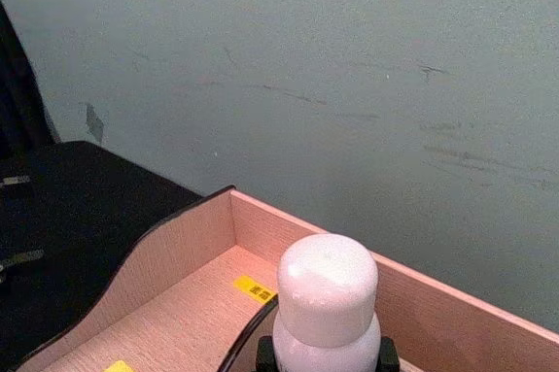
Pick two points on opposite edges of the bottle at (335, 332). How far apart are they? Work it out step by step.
Physical size ≈ 3.9 cm
Edges: (273, 332), (379, 332)
Size in pixels = 379 − 273 = 106 px
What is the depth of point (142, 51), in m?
0.500
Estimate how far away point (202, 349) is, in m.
0.247
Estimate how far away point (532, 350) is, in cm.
19.6
